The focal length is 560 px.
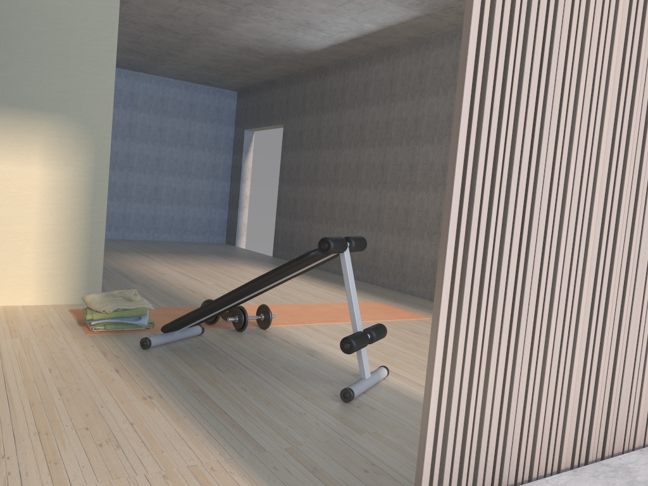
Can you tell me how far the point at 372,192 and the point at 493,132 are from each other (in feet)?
18.0

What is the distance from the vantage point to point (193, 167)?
9.89 meters

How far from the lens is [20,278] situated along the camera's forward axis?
3922mm

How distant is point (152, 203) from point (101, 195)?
558 centimetres

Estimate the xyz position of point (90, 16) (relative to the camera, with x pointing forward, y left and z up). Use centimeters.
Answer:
(398, 166, 160)

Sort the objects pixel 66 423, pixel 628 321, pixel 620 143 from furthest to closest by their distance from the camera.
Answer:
pixel 66 423, pixel 628 321, pixel 620 143

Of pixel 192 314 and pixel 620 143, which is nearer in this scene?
pixel 620 143

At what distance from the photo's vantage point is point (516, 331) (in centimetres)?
138

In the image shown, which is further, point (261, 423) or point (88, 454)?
point (261, 423)

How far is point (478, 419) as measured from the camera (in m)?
1.31

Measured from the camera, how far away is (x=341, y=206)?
7.24m

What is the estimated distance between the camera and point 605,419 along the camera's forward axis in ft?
5.26

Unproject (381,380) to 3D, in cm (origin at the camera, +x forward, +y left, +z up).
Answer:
(298, -30, -73)

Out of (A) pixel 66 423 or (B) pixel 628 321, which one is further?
(A) pixel 66 423

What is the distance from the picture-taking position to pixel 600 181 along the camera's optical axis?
1460 mm

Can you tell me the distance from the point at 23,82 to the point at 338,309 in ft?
9.59

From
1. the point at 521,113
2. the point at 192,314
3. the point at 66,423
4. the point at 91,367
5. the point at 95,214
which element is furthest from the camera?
the point at 95,214

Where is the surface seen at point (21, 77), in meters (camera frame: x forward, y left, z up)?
(3.79, 2.05, 1.12)

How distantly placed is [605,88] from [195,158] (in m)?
9.03

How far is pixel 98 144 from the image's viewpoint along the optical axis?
13.5 ft

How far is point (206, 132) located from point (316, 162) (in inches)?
120

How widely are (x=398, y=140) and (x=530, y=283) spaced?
5154mm

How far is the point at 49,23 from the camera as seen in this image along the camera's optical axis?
3.85 metres
